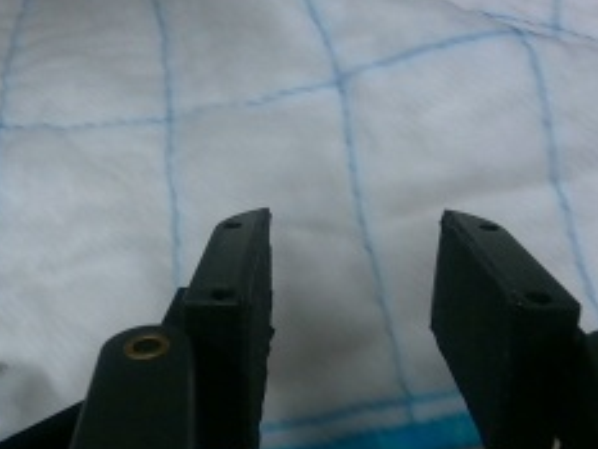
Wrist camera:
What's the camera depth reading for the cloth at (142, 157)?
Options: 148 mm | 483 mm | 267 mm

148 mm

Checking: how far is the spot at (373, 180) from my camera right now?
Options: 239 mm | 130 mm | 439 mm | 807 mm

130 mm

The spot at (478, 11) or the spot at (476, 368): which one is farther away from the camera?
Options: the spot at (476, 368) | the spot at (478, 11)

the spot at (478, 11)

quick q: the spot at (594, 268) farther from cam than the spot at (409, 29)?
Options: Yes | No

No

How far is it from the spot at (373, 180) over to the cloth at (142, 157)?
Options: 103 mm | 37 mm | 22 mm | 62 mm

62 mm

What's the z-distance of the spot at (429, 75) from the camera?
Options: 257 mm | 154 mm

154 mm

